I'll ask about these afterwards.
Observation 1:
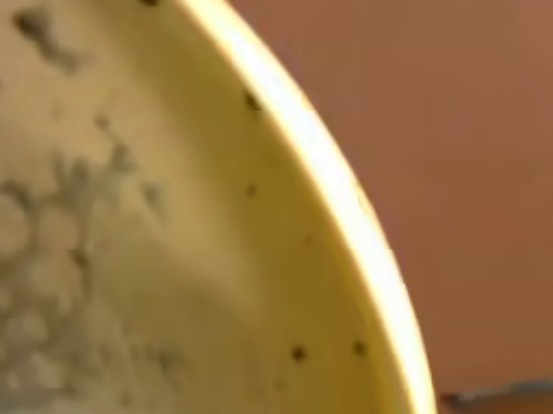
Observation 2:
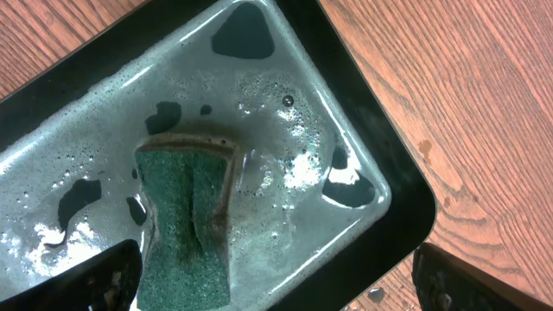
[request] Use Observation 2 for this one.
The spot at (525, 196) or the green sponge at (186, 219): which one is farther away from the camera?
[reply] spot at (525, 196)
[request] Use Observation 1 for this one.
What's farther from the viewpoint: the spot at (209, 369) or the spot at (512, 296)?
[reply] spot at (512, 296)
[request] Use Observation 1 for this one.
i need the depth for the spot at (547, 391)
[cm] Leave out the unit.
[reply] 79.2
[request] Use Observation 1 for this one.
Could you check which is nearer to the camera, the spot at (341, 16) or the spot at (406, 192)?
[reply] spot at (341, 16)
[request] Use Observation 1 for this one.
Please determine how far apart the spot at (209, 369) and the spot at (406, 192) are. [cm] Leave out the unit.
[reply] 51.2
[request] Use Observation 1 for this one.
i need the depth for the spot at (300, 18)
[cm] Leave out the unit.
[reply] 50.5
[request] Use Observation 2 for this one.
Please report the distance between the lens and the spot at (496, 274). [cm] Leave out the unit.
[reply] 23.3
